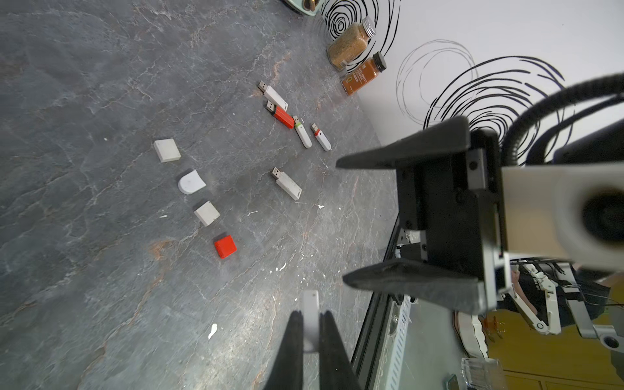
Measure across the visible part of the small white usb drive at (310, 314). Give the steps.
Real span ≈ 2.7 cm
Opposite edges: (309, 290), (312, 352)
Span in the image = √((312 - 309)² + (352 - 290)²) = 62 px
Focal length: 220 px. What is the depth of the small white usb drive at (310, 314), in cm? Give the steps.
Depth = focal length × real span / span in the image = 220 × 2.7 / 62 = 9.6 cm
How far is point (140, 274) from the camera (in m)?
0.170
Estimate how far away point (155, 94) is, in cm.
21.6
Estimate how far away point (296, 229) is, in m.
0.308
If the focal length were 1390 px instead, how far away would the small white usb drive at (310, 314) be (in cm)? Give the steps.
Depth = focal length × real span / span in the image = 1390 × 2.7 / 62 = 60.5 cm
